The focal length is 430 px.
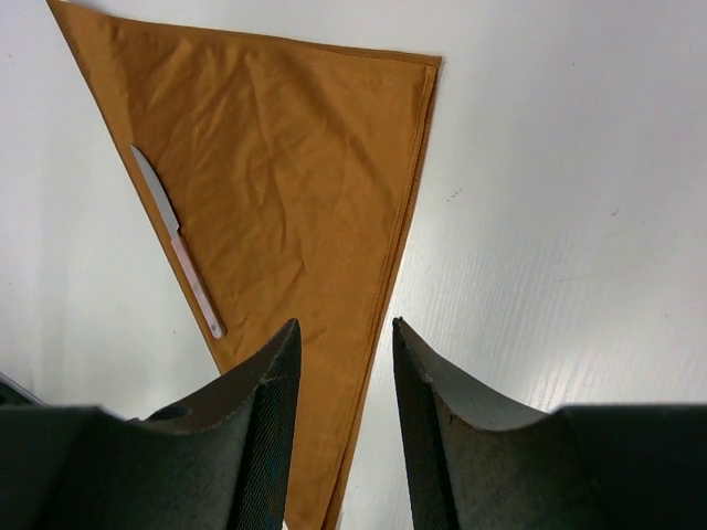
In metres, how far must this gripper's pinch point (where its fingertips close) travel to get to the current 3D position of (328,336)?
0.25

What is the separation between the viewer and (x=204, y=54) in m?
0.41

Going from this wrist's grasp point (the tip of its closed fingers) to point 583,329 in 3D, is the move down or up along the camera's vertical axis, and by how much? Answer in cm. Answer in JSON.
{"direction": "down", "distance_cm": 2.4}

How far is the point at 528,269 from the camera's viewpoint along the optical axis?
0.31 metres

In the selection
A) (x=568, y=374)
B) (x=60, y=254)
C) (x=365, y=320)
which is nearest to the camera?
(x=568, y=374)

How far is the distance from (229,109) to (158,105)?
96 mm

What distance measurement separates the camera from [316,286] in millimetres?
391

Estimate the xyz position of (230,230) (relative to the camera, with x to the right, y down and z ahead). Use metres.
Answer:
(-0.120, -0.036, 0.428)

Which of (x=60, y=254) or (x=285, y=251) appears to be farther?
(x=60, y=254)

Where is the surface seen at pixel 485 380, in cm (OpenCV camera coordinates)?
(10.4, 8.9, 33.4)

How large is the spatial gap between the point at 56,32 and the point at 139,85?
162 millimetres

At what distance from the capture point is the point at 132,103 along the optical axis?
464 mm

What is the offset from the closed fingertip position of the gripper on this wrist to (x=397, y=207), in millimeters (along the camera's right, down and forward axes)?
(39, -68, 197)

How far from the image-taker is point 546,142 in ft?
0.96

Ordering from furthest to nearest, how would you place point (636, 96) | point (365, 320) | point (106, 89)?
1. point (106, 89)
2. point (365, 320)
3. point (636, 96)

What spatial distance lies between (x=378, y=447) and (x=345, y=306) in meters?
0.13

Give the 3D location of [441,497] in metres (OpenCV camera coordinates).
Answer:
(0.014, 0.037, 0.069)

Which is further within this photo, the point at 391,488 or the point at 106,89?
the point at 106,89

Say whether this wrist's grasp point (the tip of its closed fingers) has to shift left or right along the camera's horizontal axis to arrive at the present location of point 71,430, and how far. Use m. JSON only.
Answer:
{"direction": "left", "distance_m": 0.020}

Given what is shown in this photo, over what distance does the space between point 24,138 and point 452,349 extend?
61.0 cm

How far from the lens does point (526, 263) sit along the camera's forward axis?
310mm

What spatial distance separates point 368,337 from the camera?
374 mm

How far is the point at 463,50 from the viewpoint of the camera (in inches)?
12.22

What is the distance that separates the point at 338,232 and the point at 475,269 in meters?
0.12

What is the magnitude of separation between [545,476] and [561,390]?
0.31 metres

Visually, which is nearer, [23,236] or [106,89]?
[106,89]

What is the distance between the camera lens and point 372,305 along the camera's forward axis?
368 mm
